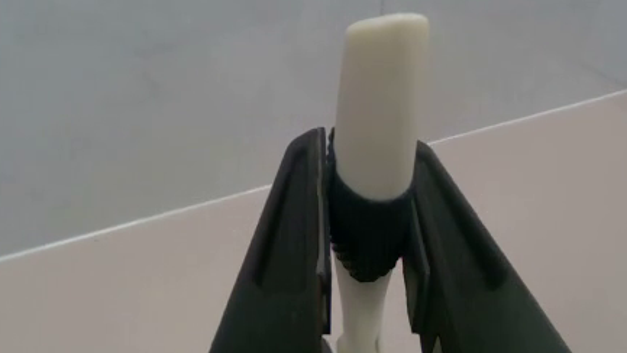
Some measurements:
Q: Of pixel (582, 203) and pixel (20, 10), which one is farther from the camera? Answer in a sentence.
A: I'd go with pixel (582, 203).
Q: Give me the depth of pixel (310, 47). A rough figure will do. Tell me briefly.
A: Looks like 0.57 m.
Q: How far away from the viewer does pixel (144, 287) sit? A rough figure will do. Tell me briefly.
A: Looks like 0.50 m.
